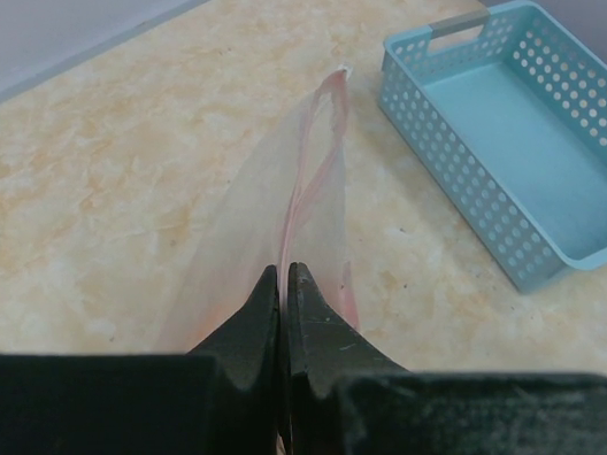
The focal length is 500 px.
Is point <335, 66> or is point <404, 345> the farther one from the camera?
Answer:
point <335, 66>
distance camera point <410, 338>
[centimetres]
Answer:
44.3 cm
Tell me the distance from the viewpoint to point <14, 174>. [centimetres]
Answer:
48.5 cm
